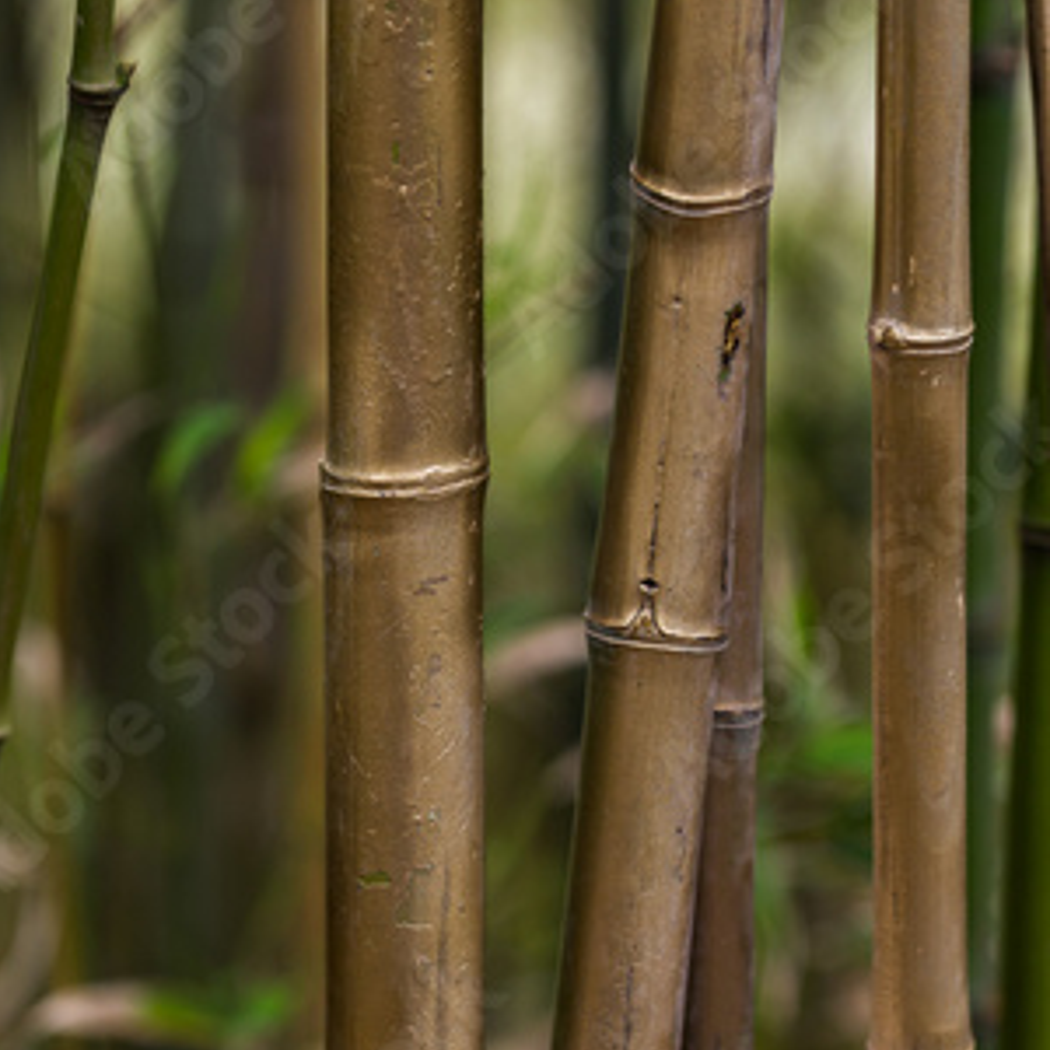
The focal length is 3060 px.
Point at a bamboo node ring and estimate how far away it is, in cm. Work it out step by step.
Pixel: (407, 481)
Edges: (320, 484), (488, 477)
Size in the image = sqrt((488 - 320)^2 + (484 - 477)^2) = 168 px
Actual size: about 4.4 cm
Distance from the camera = focal length * actual size / size in the image = 3060 * 4.4 / 168 = 80.1 cm
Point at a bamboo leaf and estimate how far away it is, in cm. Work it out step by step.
Pixel: (162, 1013)
Edges: (29, 1016), (292, 1009)
Size in the image = sqrt((292 - 29)^2 + (1016 - 1009)^2) = 263 px
Actual size: about 10.3 cm
Distance from the camera = focal length * actual size / size in the image = 3060 * 10.3 / 263 = 119.8 cm
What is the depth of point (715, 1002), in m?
0.879
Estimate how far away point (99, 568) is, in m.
1.587
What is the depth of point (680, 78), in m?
0.795
